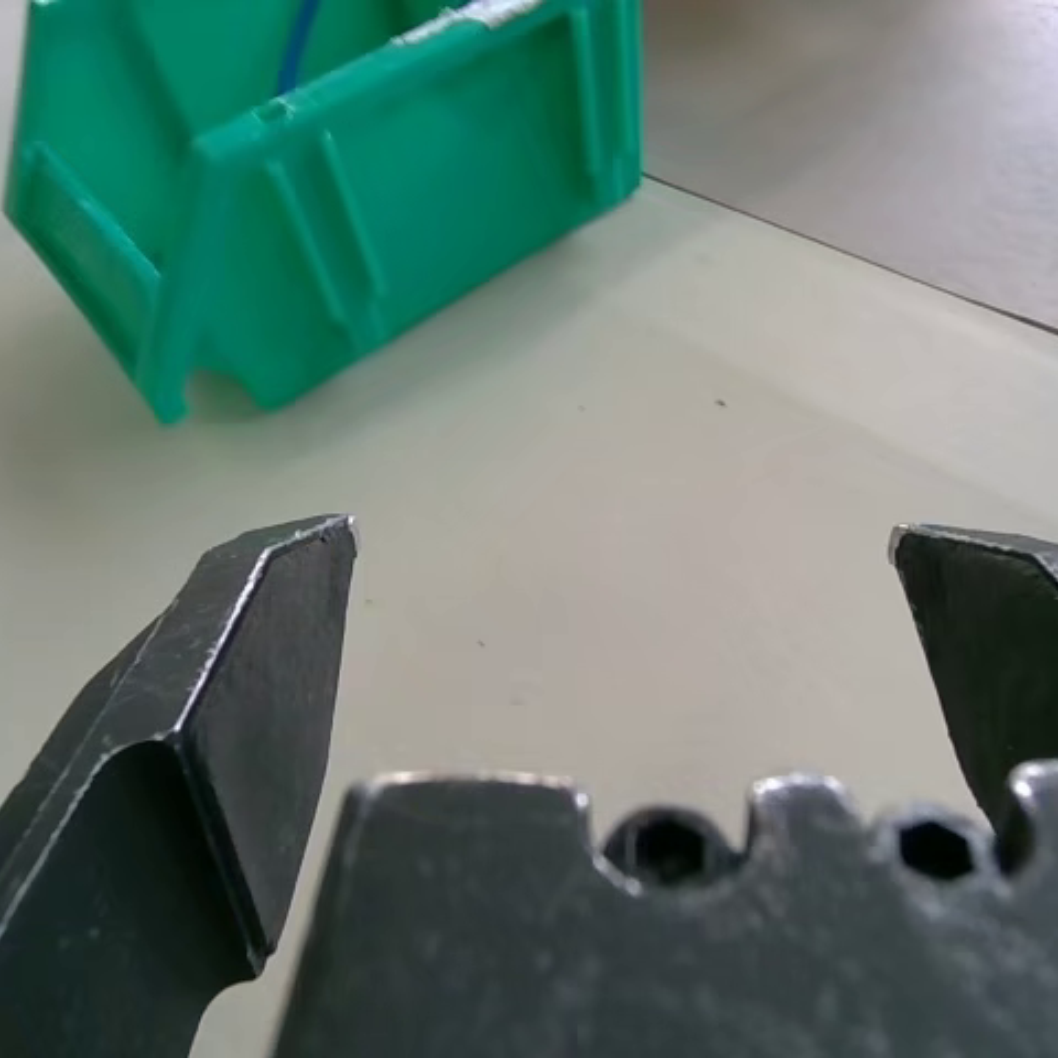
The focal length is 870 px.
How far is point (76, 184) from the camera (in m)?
0.248
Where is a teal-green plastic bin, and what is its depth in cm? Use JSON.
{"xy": [252, 232], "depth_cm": 22.0}
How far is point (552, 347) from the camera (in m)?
0.264
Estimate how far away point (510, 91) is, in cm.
23.6
